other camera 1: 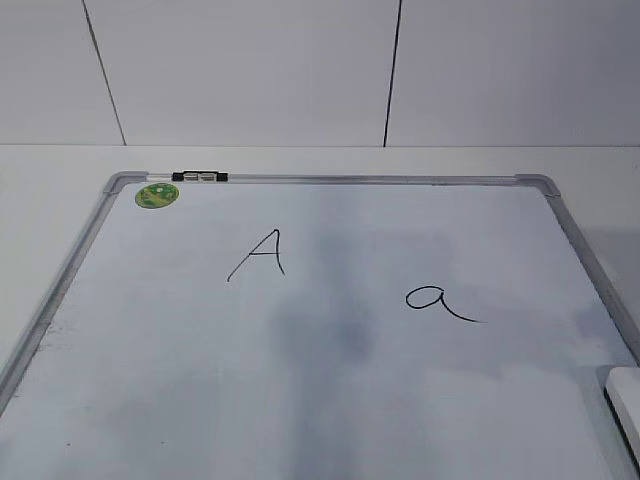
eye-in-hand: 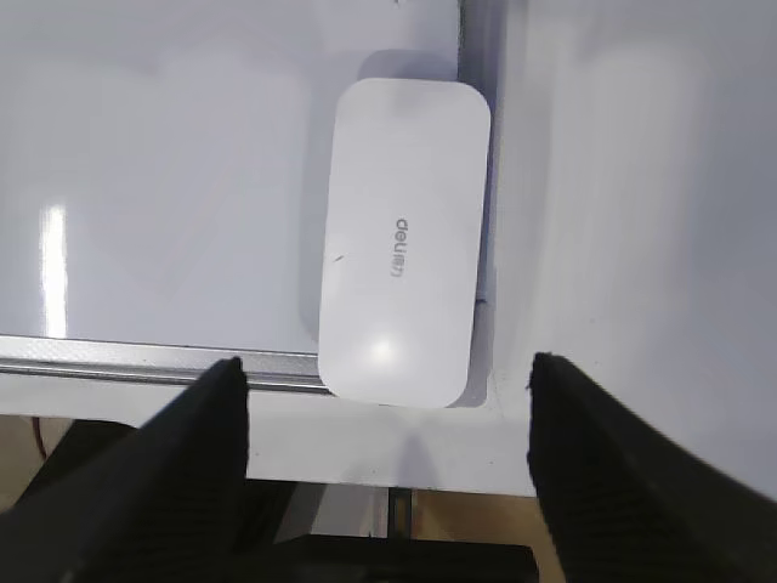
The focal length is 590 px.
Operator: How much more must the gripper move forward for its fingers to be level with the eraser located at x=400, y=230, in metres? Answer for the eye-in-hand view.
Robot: 0.118
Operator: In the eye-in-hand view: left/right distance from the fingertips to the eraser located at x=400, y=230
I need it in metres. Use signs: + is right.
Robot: 0.008
